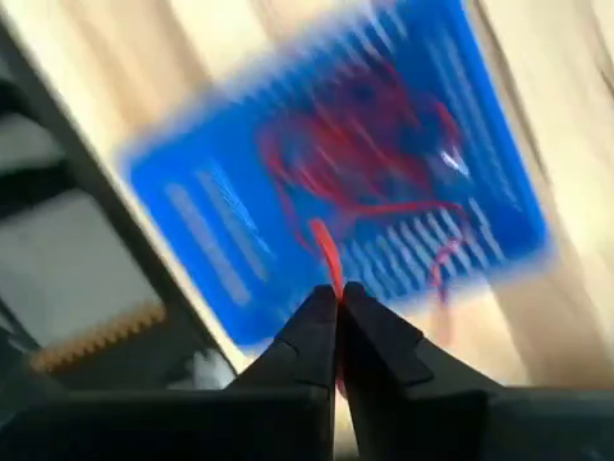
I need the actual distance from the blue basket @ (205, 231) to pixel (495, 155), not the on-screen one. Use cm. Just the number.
14.1

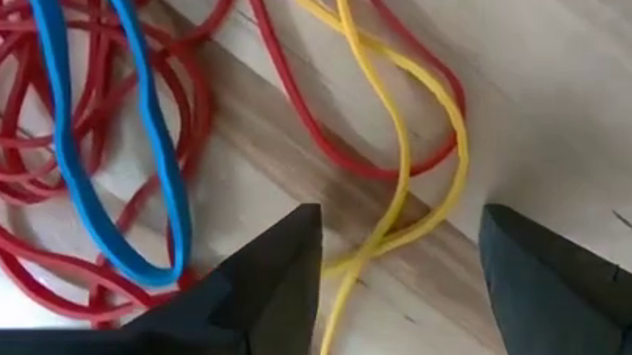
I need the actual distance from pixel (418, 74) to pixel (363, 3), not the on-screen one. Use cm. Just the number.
1.7

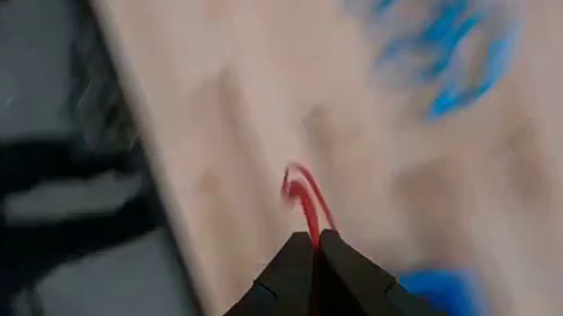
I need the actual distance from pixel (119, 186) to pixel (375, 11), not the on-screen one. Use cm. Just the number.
117.0

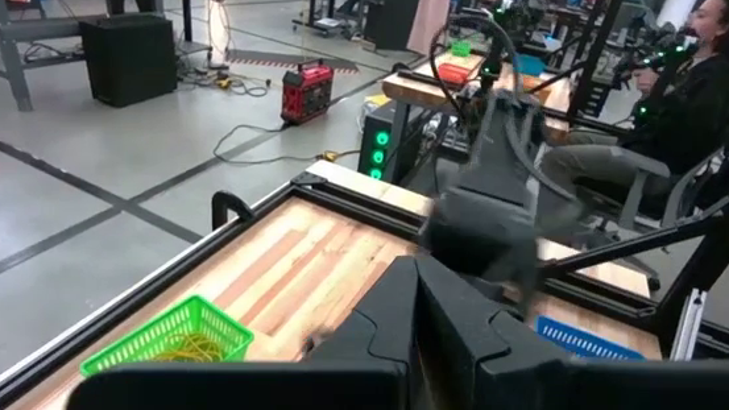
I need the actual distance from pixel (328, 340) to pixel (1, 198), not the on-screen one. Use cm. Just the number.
279.2

